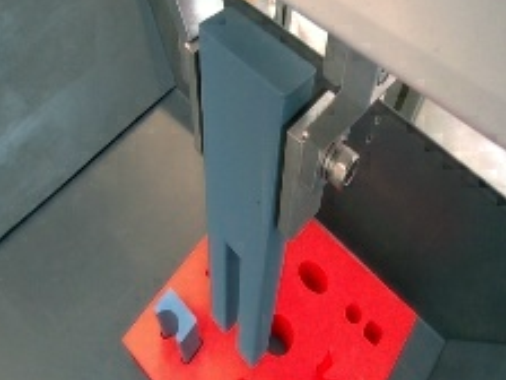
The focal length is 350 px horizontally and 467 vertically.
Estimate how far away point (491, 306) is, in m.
0.375
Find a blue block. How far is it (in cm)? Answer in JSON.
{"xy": [175, 320], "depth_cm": 34.8}
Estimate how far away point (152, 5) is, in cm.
55.5
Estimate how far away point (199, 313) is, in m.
0.387
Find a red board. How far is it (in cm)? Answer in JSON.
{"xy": [344, 333], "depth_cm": 38.1}
